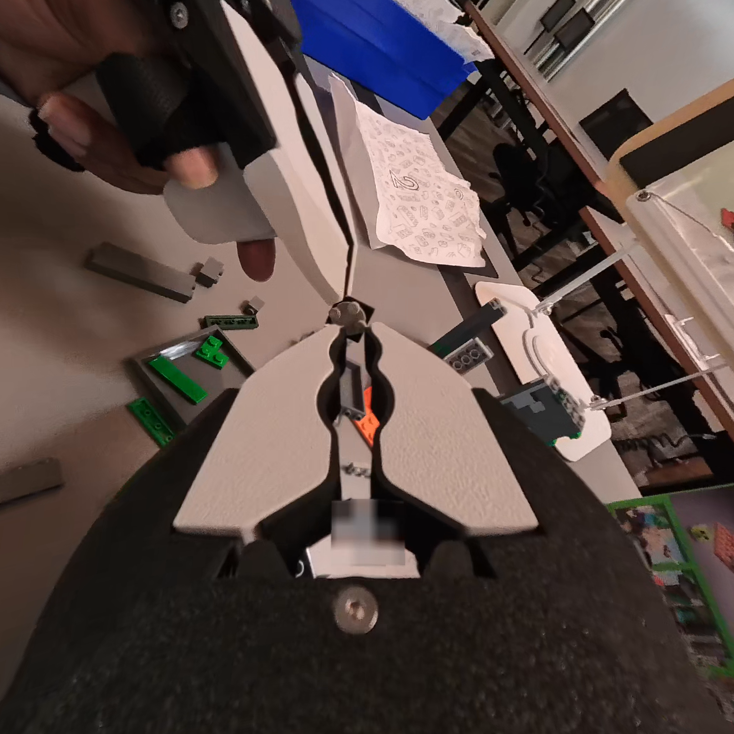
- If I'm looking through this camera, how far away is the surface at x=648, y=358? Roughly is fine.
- approx. 1.5 m
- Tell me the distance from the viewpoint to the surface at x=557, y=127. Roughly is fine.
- approx. 1.5 m
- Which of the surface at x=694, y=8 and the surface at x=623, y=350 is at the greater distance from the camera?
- the surface at x=694, y=8
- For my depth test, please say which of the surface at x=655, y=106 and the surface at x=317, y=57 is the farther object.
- the surface at x=655, y=106
